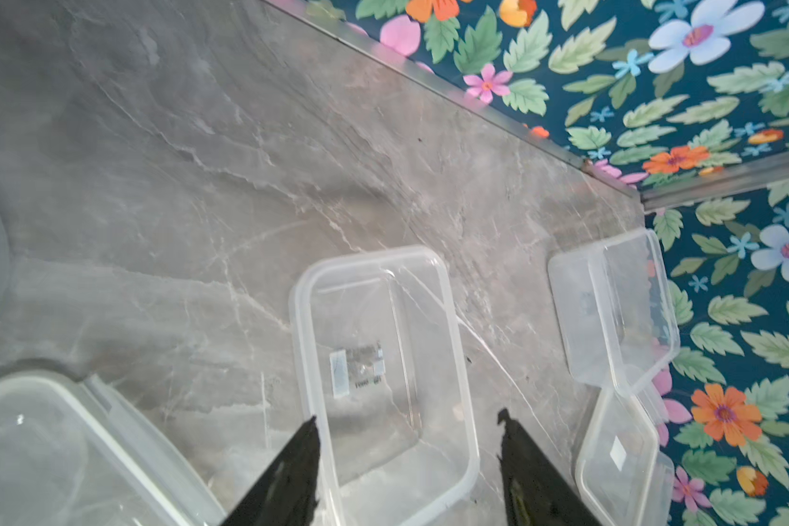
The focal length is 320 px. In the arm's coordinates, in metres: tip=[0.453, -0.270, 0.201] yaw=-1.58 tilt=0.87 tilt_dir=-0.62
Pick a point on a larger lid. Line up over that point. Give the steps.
Larger lid: pixel (68, 482)
Where the gripper would land: (285, 371)
Offset right in the picture ≈ -0.111 m
Offset up in the picture ≈ -0.049 m
Picture right, in the arm's axes = (cos(yaw), sin(yaw)) = (cos(-1.58), sin(-1.58)) = (-0.009, -1.000)
Picture up, in the arm's axes = (-sin(yaw), cos(yaw)) = (1.000, -0.009)
Move = offset right × picture right + offset up × picture up = -0.111 × (-0.009, -1.000) + (-0.049) × (1.000, -0.009) = (-0.048, 0.111) m
New position = tip + move = (0.453, -0.270) + (-0.048, 0.111) = (0.405, -0.159) m
Distance to move = √((-0.048)² + 0.111²) = 0.121 m
Lined up to begin with (within 0.02 m)? 0.121 ≥ 0.02, so no
